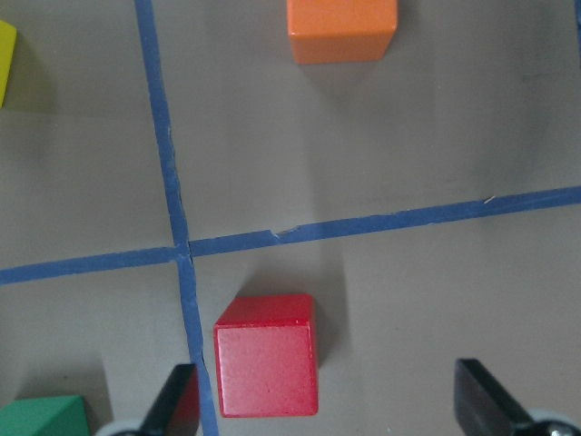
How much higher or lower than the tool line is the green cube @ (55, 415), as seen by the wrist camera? down 2.5 in
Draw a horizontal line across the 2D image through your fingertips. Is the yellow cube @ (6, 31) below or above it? above
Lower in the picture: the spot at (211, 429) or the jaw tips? the spot at (211, 429)
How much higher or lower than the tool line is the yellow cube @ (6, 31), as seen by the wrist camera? up 6.2 in
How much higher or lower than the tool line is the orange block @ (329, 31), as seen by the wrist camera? up 5.5 in
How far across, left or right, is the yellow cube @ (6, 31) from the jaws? left 6.9 in
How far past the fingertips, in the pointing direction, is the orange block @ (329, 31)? 1.7 in
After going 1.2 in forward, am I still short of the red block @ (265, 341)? yes
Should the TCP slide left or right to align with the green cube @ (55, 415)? left
